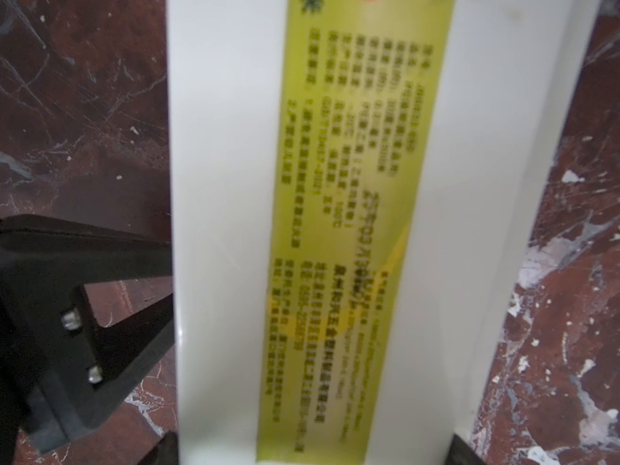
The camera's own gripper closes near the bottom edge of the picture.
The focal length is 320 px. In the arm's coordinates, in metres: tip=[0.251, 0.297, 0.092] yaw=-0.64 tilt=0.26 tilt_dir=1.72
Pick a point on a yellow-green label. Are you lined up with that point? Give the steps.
Yellow-green label: at (366, 27)
Where the gripper would land: (310, 445)
Error right in the picture ~ 0.012 m
Error up in the picture ~ 0.098 m
Picture right, in the arm's axes = (cos(yaw), sin(yaw)) = (cos(-0.64), sin(-0.64)) = (0.802, -0.597)
Picture up, in the arm's axes = (-sin(yaw), cos(yaw)) = (0.597, 0.802)
Move = error right * picture right + error up * picture up = 0.012 * (0.802, -0.597) + 0.098 * (0.597, 0.802) = (0.068, 0.071) m
Target = tip + move = (0.251, 0.297) + (0.068, 0.071) = (0.319, 0.368) m
Distance to move = sqrt(0.068**2 + 0.071**2) = 0.098 m
Lined up (within 0.02 m)? 0.098 >= 0.02, so no
